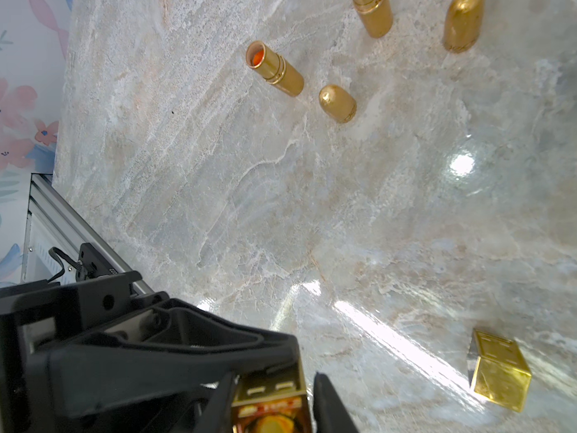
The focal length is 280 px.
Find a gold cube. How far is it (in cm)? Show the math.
Pixel: (499, 369)
Endpoints: (467, 359), (530, 381)
Span in pixels = sqrt((530 - 467)**2 + (381 - 359)**2) = 67 px
Actual span ~ 3.8 cm
Depth = focal length * actual span / span in pixels = 280 * 3.8 / 67 = 15.9 cm
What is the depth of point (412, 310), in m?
0.202
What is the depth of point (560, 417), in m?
0.166
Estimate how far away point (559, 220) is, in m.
0.158
